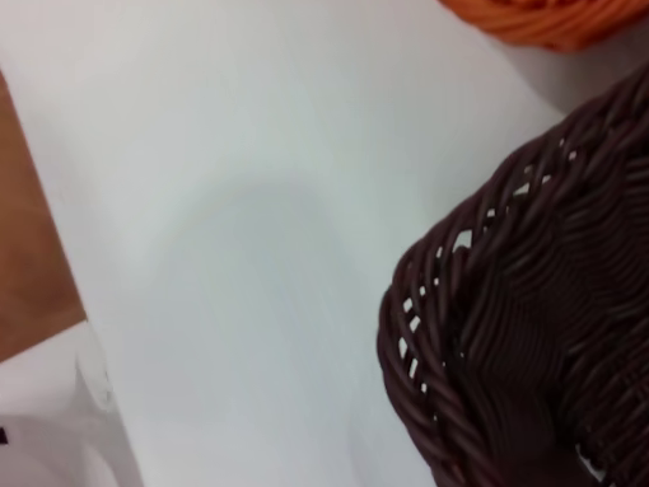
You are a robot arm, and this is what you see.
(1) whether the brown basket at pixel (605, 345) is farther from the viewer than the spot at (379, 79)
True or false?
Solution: false
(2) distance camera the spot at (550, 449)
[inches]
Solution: I'd say 9.3 in.
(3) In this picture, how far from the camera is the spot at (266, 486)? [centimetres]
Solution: Approximately 28.5 cm.
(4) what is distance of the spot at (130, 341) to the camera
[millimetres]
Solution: The camera is 310 mm from the spot at (130, 341).
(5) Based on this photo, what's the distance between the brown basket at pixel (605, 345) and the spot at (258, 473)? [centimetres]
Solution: roughly 13.2 cm
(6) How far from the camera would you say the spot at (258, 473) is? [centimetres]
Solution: 28.7 cm or so.
